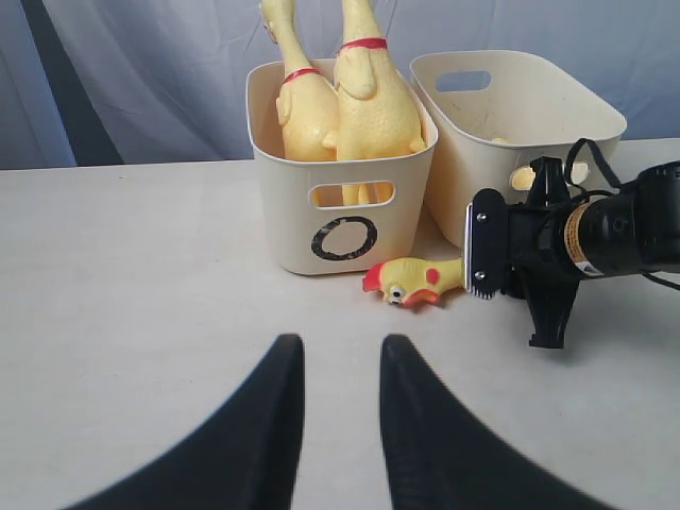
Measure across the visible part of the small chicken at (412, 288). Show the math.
Actual size ≈ 4.6 cm
Opposite edges: (412, 258), (412, 306)
Apparent size = 306 - 258 = 48 px
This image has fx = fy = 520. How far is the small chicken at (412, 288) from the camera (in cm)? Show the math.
Depth = focal length * actual size / apparent size = 520 * 4.6 / 48 = 49.8 cm
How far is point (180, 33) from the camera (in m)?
0.800
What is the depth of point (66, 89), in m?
0.945
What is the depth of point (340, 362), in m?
0.459
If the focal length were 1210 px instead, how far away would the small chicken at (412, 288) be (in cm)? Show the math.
Depth = focal length * actual size / apparent size = 1210 * 4.6 / 48 = 116.0 cm
